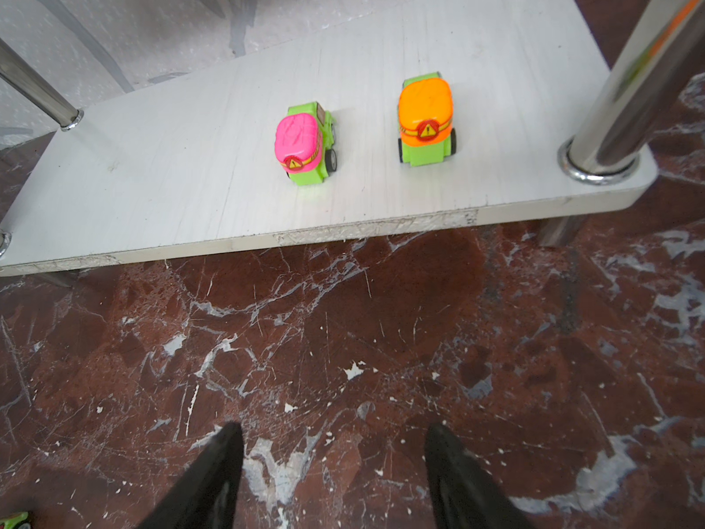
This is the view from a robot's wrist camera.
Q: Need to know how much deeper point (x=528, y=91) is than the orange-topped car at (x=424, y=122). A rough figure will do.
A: 36 mm.
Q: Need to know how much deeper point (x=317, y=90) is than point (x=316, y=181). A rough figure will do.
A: 44 mm.
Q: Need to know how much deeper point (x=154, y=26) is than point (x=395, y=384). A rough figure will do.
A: 205 mm.
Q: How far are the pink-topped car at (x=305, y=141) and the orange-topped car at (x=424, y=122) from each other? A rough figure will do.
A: 63 mm.
